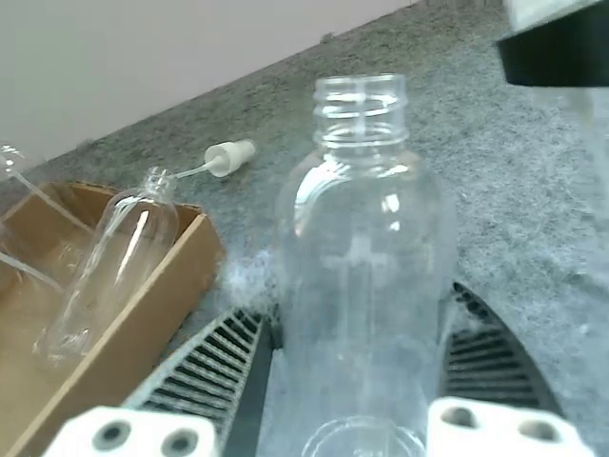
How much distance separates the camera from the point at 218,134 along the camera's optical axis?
1.242ft

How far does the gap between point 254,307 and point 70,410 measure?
12.7cm

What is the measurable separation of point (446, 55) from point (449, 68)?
0.076 ft

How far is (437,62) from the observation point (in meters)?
0.378

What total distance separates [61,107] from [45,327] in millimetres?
225

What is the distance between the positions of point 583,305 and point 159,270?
8.10 inches

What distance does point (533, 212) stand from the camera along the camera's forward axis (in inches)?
9.56

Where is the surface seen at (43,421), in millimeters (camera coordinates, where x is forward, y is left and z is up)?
(176, 107, -79)

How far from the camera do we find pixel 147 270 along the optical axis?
10.30 inches

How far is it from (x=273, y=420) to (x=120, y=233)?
0.413 feet

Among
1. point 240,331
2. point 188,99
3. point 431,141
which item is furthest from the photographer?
point 188,99

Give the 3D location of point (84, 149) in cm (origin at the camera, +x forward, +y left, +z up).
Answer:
(41.6, 21.2, 7.5)

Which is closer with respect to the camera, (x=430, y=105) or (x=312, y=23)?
(x=430, y=105)

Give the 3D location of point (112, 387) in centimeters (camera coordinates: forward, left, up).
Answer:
(20.6, 9.1, -7.6)

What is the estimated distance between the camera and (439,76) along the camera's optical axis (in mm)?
361

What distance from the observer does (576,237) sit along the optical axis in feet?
0.742

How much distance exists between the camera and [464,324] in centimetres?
9.9

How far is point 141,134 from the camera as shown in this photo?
410mm

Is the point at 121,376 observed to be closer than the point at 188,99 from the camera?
Yes

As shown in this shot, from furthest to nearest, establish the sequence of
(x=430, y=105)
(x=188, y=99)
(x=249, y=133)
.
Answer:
(x=188, y=99), (x=249, y=133), (x=430, y=105)

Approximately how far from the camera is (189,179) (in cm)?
34.2

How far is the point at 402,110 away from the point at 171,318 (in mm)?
227

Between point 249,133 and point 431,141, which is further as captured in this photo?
point 249,133
